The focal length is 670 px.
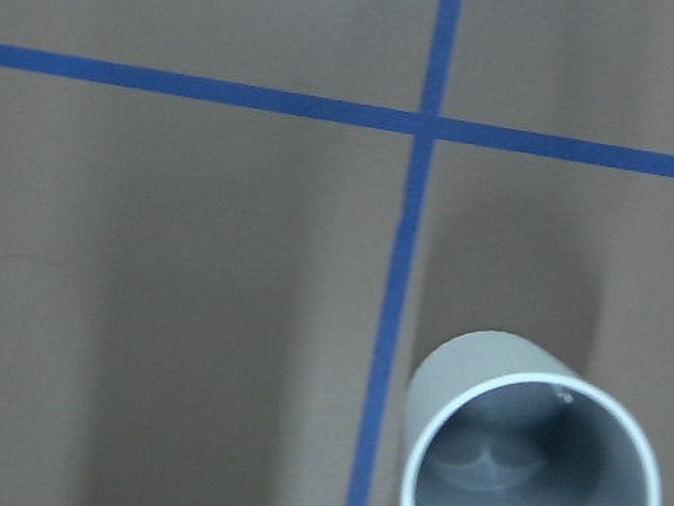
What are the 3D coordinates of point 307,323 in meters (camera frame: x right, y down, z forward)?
(-0.014, 0.033, 0.316)

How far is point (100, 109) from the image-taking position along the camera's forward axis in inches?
12.47

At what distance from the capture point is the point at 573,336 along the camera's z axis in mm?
308

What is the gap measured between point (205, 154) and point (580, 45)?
18.0cm

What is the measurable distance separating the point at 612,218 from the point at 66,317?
0.259m

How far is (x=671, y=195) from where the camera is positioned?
0.301 m

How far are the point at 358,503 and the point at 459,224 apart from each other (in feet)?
0.459

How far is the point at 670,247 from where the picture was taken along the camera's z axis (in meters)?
0.302

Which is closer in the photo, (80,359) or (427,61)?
(427,61)

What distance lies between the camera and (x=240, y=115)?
31.2 cm

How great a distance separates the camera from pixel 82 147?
319mm

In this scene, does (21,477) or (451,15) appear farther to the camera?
(21,477)

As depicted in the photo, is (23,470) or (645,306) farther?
(23,470)

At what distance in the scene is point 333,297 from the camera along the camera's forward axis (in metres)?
0.315

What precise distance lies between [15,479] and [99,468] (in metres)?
0.041

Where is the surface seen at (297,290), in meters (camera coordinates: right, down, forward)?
(-0.018, 0.017, 0.316)

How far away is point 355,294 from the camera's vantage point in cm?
31.4

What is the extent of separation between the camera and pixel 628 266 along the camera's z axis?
0.304 m

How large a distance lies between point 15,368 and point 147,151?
0.393ft

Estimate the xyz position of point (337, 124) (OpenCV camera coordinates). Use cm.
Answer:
(0.0, -6.0, 31.0)

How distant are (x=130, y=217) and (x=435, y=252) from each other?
5.63 inches
